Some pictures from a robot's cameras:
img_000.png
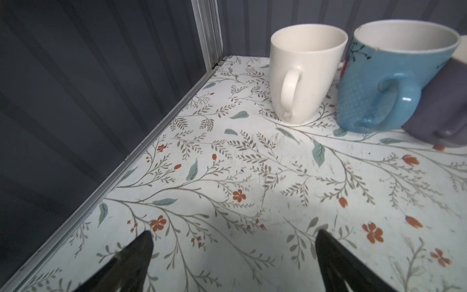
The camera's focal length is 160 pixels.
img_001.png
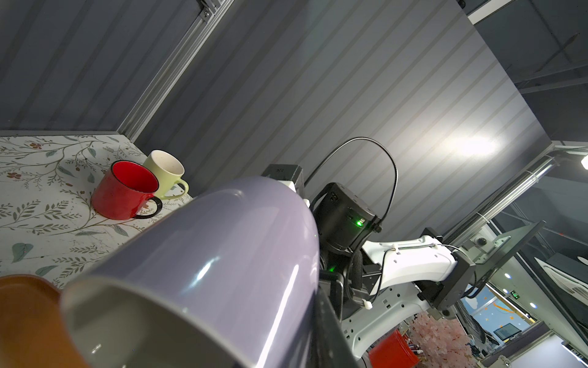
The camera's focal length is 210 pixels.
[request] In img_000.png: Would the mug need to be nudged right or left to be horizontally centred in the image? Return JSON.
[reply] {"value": "left"}
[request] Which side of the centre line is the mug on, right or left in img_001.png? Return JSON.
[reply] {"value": "left"}
